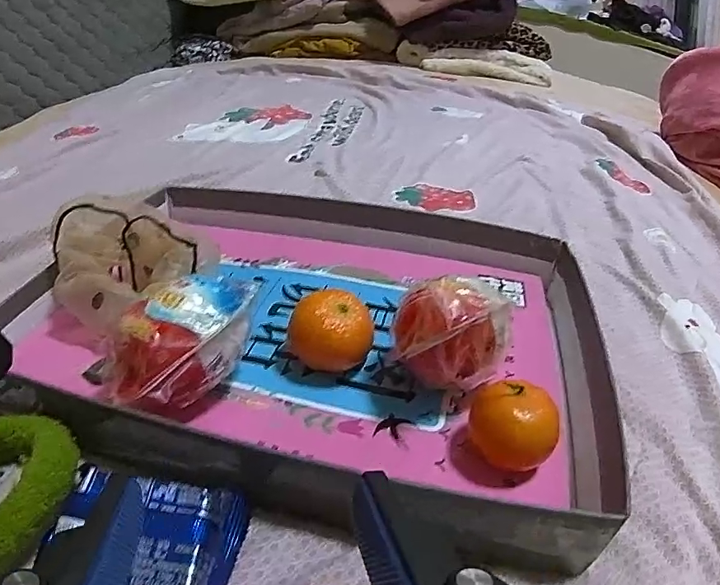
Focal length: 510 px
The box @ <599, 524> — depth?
141 mm
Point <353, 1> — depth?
1180 mm
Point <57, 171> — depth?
463 mm
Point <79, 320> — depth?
254 mm
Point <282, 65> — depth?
893 mm
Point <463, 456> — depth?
196 mm
